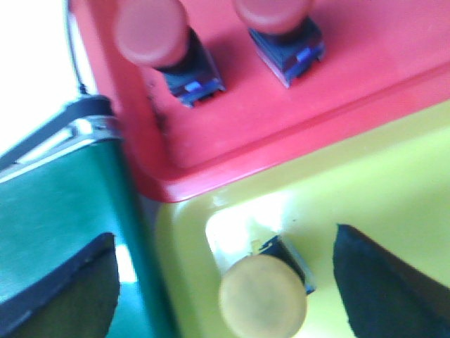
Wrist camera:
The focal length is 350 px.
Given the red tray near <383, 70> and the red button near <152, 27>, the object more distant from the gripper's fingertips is the red tray.
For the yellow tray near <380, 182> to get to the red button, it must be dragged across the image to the left.
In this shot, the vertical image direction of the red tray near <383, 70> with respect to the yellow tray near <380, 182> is up.
